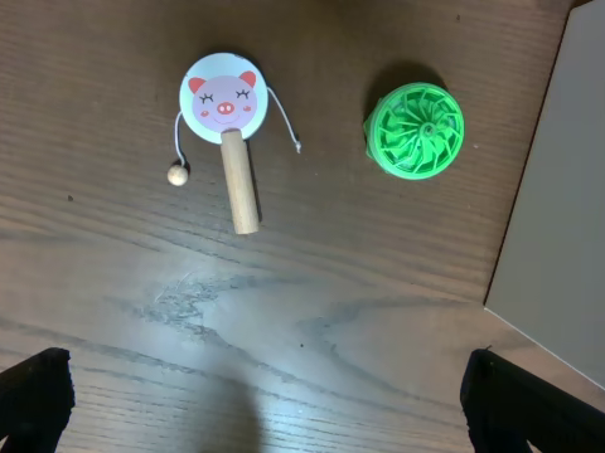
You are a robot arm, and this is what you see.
Prompt: If a robot used the ball at (416, 131)'s position as its estimate of where the pig-faced rattle drum at (224, 108) is, which way would that estimate be off in the image, left or right?
Response: right

Prompt: In image coordinates where x increases rightward, what sign, positive or negative, does the horizontal displacement from the ball at (416, 131) to the pig-faced rattle drum at (224, 108) have?
Response: negative

